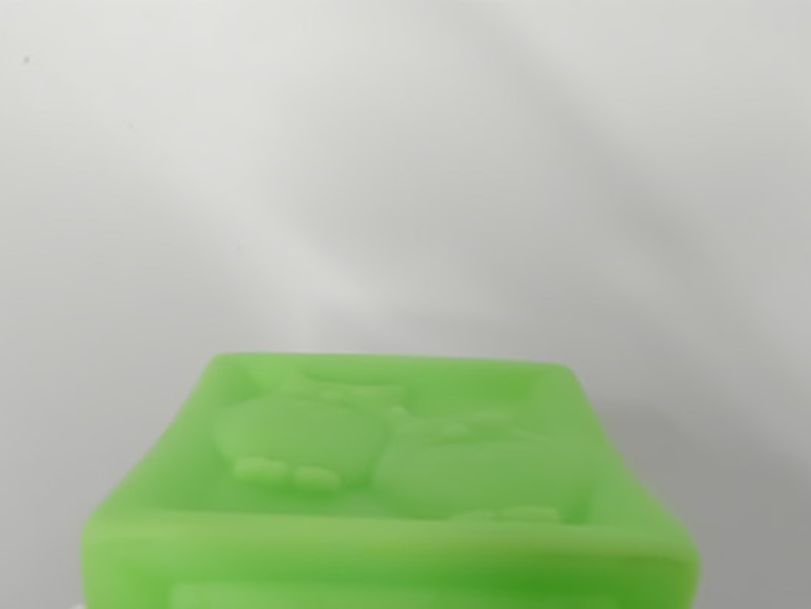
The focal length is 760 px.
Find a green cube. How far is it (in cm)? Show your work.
Location: (354, 536)
Edges: (84, 537), (688, 537)
Size in the image = 688 − 84 = 604 px
Actual size ≈ 5.6 cm
Distance from the camera = focal length × actual size ÷ size in the image = 760 × 5.6 ÷ 604 = 7.0 cm
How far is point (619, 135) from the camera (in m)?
0.16
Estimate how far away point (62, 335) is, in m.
0.17
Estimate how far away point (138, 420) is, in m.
0.18
